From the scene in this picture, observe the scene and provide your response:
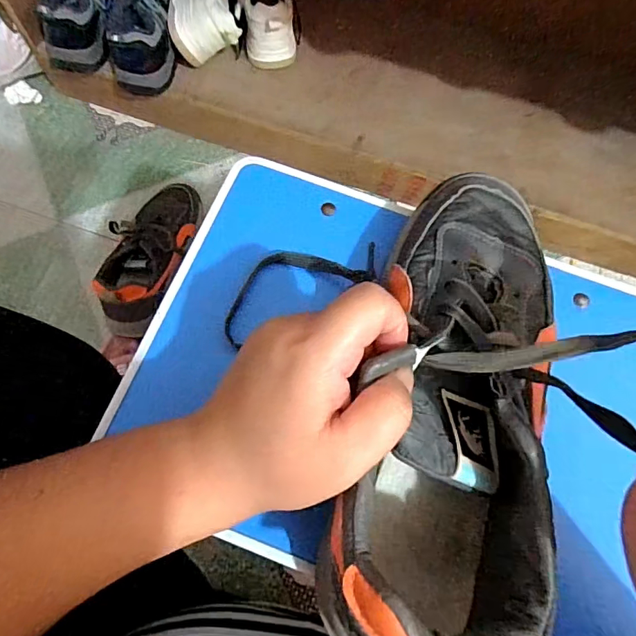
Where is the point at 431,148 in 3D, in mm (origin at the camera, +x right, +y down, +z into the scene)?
(188, -282, 770)

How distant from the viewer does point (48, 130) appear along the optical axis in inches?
33.10

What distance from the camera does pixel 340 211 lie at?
0.33 metres

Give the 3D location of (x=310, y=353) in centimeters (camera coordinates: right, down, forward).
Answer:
(-0.3, 1.4, 18.3)

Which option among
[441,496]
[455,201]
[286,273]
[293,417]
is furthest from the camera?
[286,273]

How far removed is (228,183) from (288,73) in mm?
539

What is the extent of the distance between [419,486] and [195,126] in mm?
762

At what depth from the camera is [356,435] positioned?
18.0cm

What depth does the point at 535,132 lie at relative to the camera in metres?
0.76

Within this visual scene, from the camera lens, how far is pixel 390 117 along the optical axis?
2.551 ft

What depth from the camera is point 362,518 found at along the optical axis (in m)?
0.20

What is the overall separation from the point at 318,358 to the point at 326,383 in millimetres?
10

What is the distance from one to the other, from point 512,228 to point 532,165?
1.764 ft

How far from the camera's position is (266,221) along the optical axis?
32.6cm

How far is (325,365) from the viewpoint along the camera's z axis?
181 millimetres

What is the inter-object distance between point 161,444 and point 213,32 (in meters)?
0.70

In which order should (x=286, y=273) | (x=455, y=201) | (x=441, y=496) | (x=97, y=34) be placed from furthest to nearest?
(x=97, y=34), (x=286, y=273), (x=455, y=201), (x=441, y=496)

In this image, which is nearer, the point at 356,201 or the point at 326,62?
the point at 356,201

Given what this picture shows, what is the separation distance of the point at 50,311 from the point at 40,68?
0.44 meters

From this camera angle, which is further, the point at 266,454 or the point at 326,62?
the point at 326,62

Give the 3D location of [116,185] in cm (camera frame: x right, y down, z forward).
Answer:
(-35.7, -23.6, 81.5)

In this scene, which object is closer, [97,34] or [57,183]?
[97,34]

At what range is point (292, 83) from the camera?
30.06 inches
